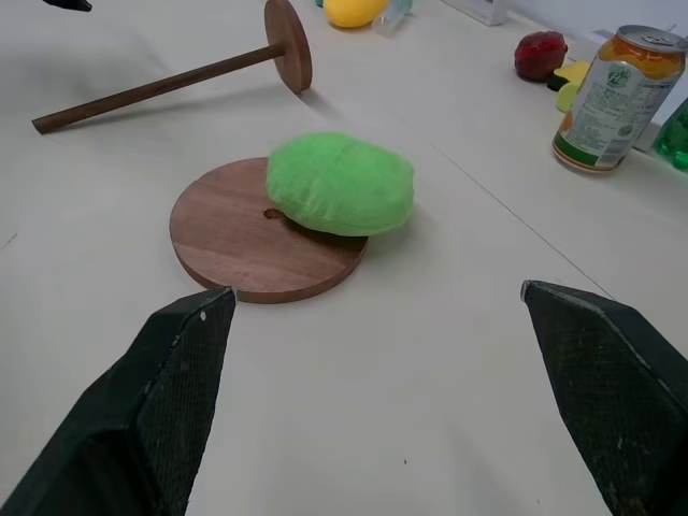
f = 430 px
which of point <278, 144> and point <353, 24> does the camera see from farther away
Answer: Point <353, 24>
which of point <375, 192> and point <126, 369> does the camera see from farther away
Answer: Point <375, 192>
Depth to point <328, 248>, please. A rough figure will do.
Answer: Roughly 28 cm
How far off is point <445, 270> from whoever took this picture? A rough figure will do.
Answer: Roughly 29 cm
